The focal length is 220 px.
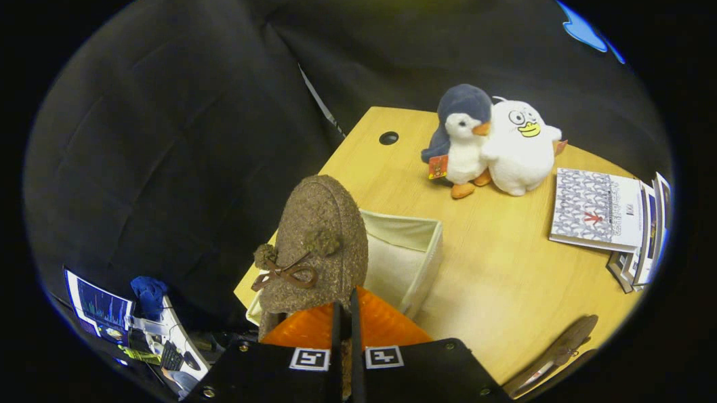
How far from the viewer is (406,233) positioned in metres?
0.31

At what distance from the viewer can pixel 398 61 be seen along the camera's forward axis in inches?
19.07

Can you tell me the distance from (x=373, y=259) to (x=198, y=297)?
37.97 inches

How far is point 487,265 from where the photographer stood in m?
0.33

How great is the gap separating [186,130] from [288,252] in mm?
729

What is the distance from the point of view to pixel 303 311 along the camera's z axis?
0.11 meters

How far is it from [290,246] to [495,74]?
544 mm

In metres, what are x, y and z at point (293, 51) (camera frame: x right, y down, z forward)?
(-0.236, -0.660, 0.634)

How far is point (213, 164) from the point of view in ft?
2.21

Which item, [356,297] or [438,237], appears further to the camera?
[438,237]

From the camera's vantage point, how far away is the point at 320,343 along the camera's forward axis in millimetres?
77

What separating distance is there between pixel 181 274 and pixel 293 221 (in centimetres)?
95.7

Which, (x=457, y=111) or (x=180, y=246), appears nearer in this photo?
(x=457, y=111)

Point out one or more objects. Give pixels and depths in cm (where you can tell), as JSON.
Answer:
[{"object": "wooden counter", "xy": [503, 275], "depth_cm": 30.5}, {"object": "penguin plush", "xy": [462, 139], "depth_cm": 32.1}, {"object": "open cream storage box", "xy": [411, 248]}, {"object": "white duck plush", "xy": [520, 145], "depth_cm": 28.5}, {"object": "brown fuzzy shoe", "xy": [313, 248], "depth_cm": 13.6}]

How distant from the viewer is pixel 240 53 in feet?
1.72

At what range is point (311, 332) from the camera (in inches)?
3.37

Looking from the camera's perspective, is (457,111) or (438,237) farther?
(457,111)

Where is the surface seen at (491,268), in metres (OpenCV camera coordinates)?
(0.233, 0.133, 0.321)
